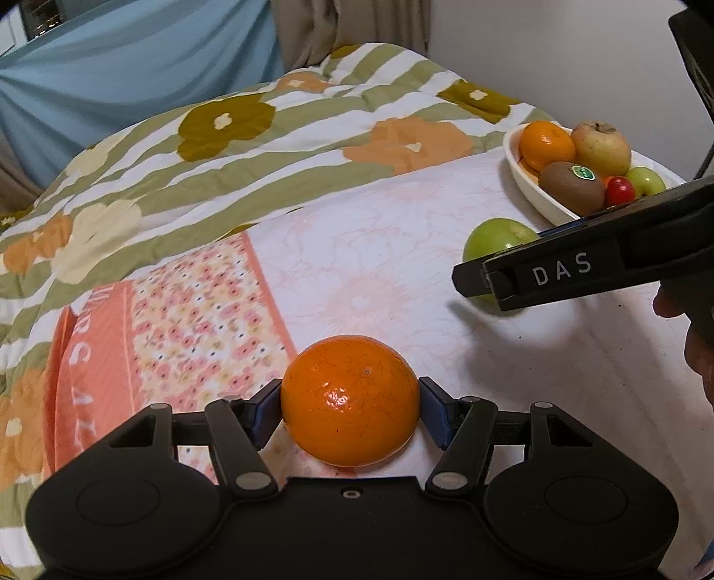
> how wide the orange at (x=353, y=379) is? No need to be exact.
It's about 56 mm across.
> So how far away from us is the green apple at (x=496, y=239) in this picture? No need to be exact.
Its depth is about 170 mm.
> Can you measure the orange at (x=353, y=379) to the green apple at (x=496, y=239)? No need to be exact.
Around 113 mm, point to point.
